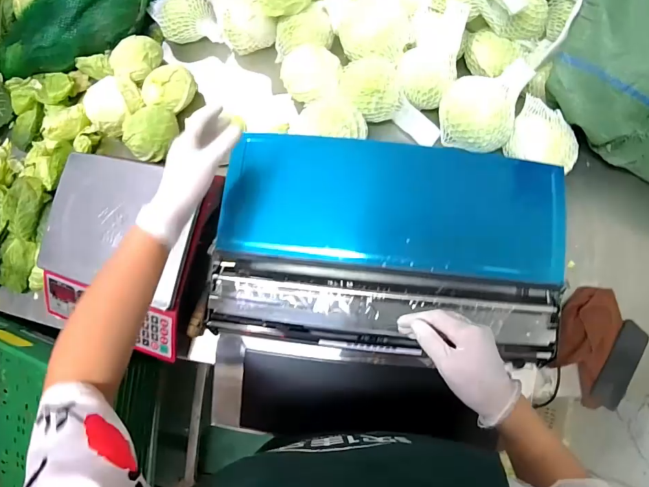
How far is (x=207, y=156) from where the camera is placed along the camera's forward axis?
0.437 meters

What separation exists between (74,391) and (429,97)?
0.676 metres

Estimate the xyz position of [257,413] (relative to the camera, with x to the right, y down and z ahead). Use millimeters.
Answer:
(-100, 256, 596)

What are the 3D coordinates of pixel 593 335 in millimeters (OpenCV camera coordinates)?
(491, 164, 646)

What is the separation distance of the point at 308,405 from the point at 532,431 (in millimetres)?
335

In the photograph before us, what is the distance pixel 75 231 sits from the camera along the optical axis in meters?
0.647

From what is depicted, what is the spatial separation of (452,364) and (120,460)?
30.1 cm

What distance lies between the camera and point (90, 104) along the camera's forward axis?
2.301 feet

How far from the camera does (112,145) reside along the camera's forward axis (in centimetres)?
79.4

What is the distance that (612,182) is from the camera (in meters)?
0.706

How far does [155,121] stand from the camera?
2.275ft

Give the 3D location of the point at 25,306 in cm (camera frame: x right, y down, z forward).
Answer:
(-65.0, 13.6, 74.9)

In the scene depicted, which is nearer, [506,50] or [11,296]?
[506,50]

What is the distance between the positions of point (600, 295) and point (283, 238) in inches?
22.72

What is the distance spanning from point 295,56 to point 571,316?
680 millimetres

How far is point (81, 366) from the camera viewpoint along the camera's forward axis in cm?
33.8

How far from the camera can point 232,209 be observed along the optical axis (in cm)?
57.5

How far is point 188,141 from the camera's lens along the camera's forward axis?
44.8 centimetres

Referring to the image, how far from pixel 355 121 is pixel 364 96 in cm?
4.9
